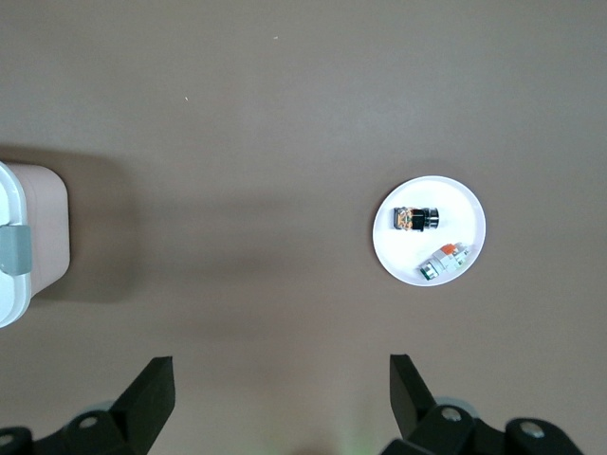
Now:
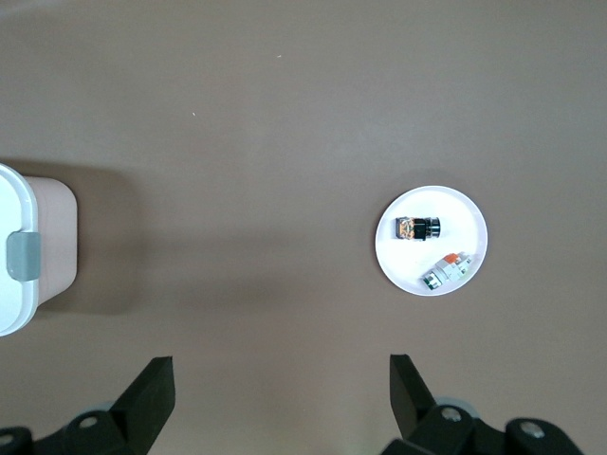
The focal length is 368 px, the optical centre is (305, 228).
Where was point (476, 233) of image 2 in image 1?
[474, 224]
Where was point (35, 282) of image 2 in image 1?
[27, 276]
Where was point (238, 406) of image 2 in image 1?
[235, 391]
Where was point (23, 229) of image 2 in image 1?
[11, 223]
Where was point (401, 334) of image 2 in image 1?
[397, 322]
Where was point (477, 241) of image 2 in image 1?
[475, 231]
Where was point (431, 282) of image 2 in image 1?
[427, 273]
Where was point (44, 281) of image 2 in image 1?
[36, 272]
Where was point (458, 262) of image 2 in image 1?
[455, 253]
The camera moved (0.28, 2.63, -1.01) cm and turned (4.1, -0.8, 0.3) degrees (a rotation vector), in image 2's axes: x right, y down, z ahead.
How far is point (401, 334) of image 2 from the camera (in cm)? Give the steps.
Match in image 1: (397, 322)
Lens distortion: small
Corrected for the turn = (397, 322) rotated by (-4.1, 0.8, -0.3) degrees = (405, 351)
Disparity in y = 351 − 334 = 17 px
Pixels from centre = 351 − 228 = 123 px
Depth = (focal length × move down − pixels from centre × move ahead) ÷ disparity = (368 × 2.63 − 123 × (-1.01)) ÷ 17 = (967.84 − (-124.23)) ÷ 17 = 1092.07 ÷ 17 = 64.2 cm
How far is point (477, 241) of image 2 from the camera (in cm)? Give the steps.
Match in image 1: (475, 231)
Lens distortion: small
Corrected for the turn = (475, 231) rotated by (-4.1, 0.8, -0.3) degrees = (482, 257)
Disparity in y = 257 − 241 = 16 px
Pixels from centre = 257 − 228 = 29 px
Depth = (focal length × move down − pixels from centre × move ahead) ÷ disparity = (368 × 2.63 − 29 × (-1.01)) ÷ 16 = (967.84 − (-29.29)) ÷ 16 = 997.13 ÷ 16 = 62.3 cm
